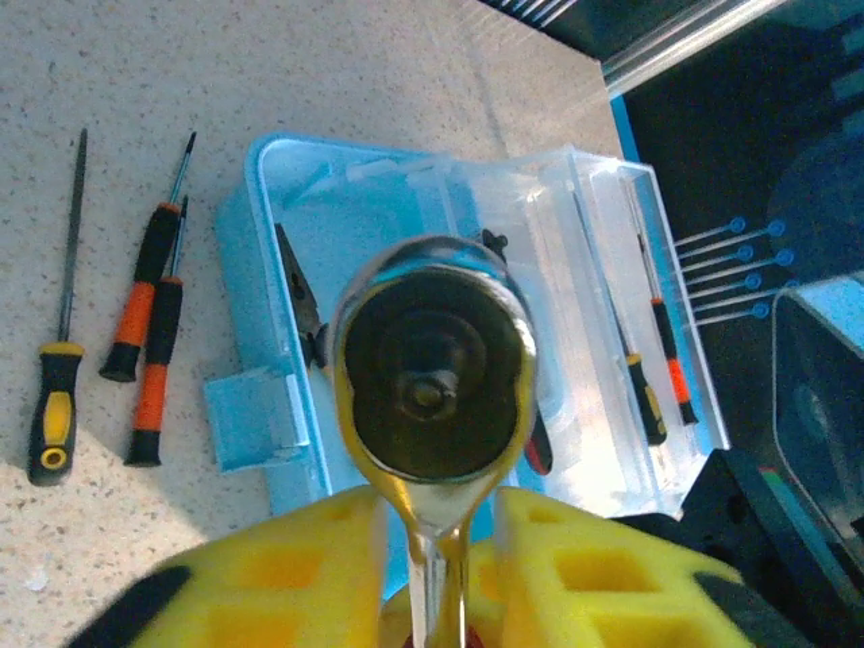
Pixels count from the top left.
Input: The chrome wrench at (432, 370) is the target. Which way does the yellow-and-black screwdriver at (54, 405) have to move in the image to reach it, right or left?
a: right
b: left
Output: a
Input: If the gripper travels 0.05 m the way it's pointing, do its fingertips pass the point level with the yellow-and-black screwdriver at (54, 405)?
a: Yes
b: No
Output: b
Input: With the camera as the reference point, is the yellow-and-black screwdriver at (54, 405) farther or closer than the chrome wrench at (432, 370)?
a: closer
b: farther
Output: b
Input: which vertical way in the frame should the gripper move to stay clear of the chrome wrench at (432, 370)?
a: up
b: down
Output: b
